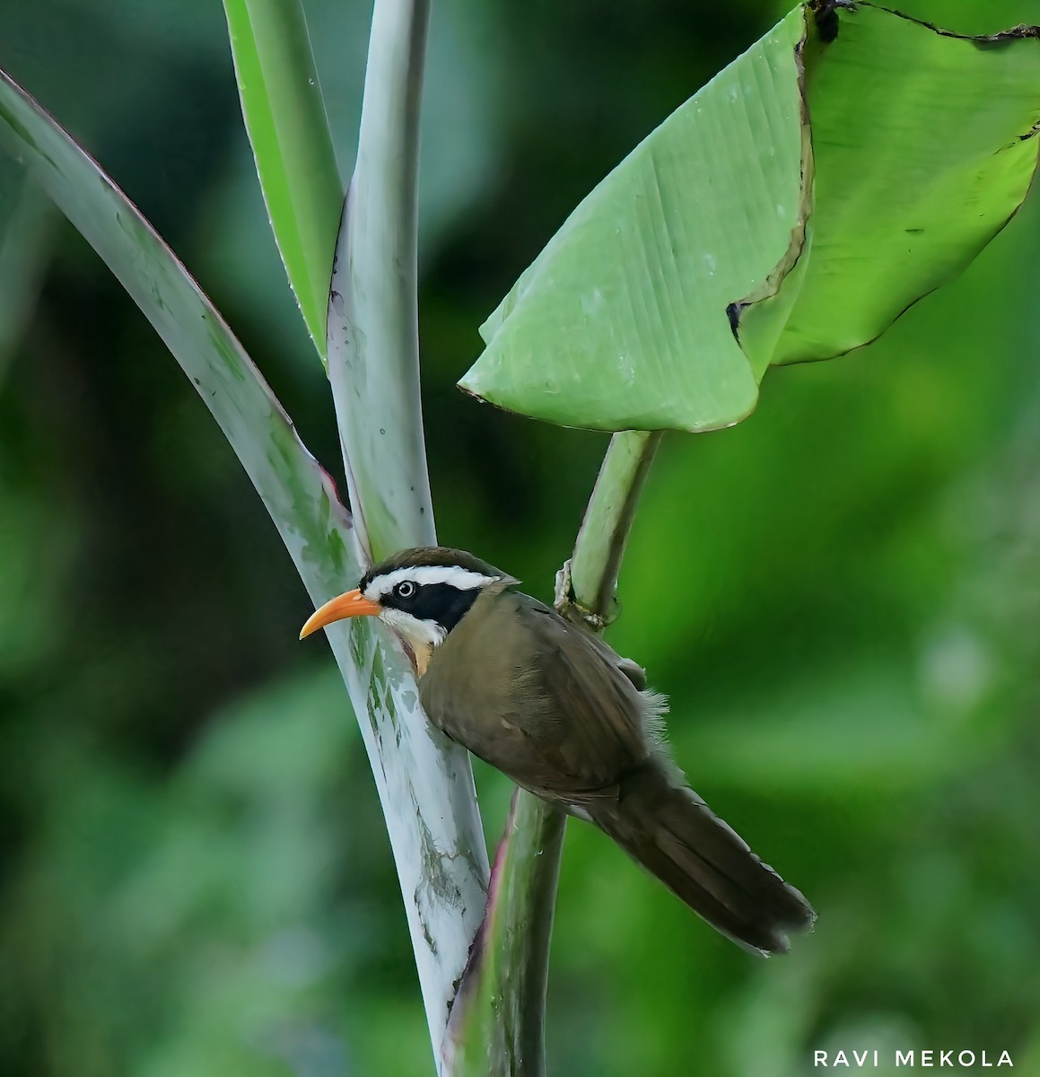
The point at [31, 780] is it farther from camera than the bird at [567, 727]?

Yep.

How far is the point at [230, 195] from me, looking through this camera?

About 70.3 centimetres.

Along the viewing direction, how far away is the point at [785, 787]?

About 68.7 centimetres.

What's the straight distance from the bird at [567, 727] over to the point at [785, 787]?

About 20.8 centimetres.

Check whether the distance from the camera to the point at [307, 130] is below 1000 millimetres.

Yep.

